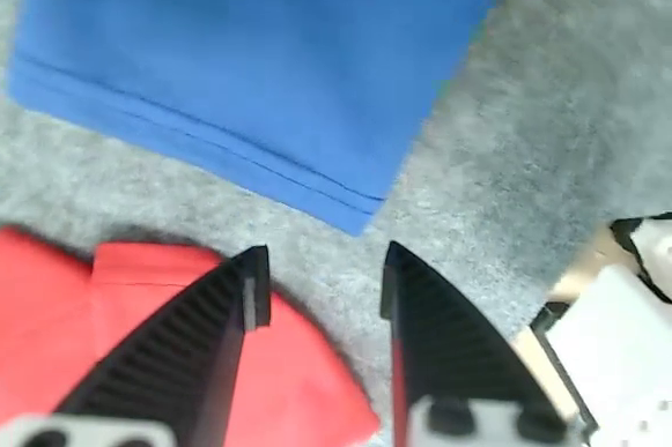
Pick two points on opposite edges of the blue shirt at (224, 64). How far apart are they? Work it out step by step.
Physical size ≈ 16.9 cm
Endpoints: (9, 64), (456, 64)
Size in pixels = 456 - 9 = 447 px
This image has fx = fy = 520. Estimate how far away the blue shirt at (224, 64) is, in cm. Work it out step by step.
Depth = focal length · physical size / size in pixels = 520 · 16.9 / 447 = 19.7 cm
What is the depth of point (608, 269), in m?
0.196
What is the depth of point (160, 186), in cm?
21.8
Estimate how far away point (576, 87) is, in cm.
19.4
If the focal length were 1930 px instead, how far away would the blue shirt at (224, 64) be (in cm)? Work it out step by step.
Depth = focal length · physical size / size in pixels = 1930 · 16.9 / 447 = 73.0 cm
